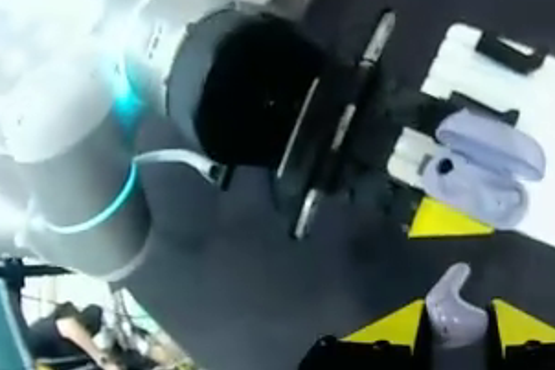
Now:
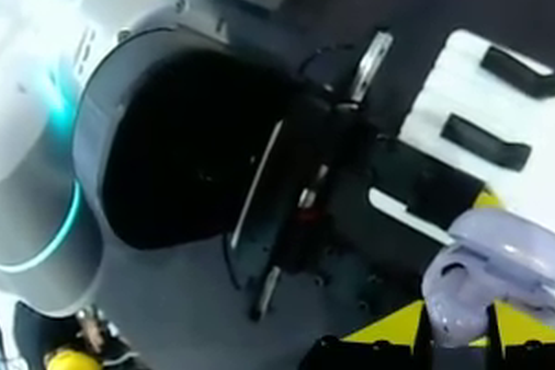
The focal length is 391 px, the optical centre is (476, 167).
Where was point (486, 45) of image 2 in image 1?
[479, 34]
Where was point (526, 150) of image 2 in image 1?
[515, 114]
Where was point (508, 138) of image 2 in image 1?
[500, 108]
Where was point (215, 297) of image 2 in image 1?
[250, 273]
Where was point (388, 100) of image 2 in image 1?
[400, 85]
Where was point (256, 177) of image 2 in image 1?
[299, 115]
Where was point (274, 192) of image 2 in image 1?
[313, 124]
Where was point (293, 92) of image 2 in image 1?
[327, 54]
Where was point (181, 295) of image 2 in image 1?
[217, 276]
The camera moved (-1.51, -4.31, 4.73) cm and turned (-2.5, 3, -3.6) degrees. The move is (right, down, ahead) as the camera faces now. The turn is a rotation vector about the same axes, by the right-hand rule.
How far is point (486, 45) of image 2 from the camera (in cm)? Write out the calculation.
Match in image 1: (479, 34)
Lens distortion: too large to triangulate
Depth: about 30.0 cm
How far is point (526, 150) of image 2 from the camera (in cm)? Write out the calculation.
Match in image 1: (515, 114)
Lens distortion: small
Corrected for the turn = (515, 114) rotated by (2.5, -3, 3.6) degrees = (498, 99)
Shift in y = 99 - 150 = -51 px
Pixels from centre = 99 - 167 = -68 px
Depth = (focal length * move down - pixels from centre * move ahead) / shift = (391 * (-4.31) - (-68) * 4.73) / (-51) = (-1685.21 - (-321.64)) / (-51) = -1363.57 / (-51) = 26.7 cm
